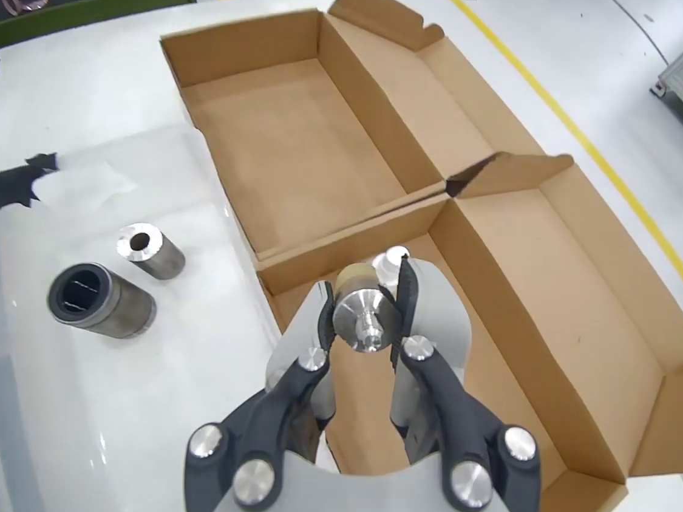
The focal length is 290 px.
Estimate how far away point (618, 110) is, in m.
1.562
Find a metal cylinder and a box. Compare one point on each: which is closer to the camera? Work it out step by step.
Metal cylinder: pixel (95, 307), depth ≈ 21.4 cm
Box: pixel (586, 353), depth ≈ 28.8 cm
Compare the depths: 21.4 < 28.8
Closer: metal cylinder
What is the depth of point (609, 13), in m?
2.074
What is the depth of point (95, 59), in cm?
37.2
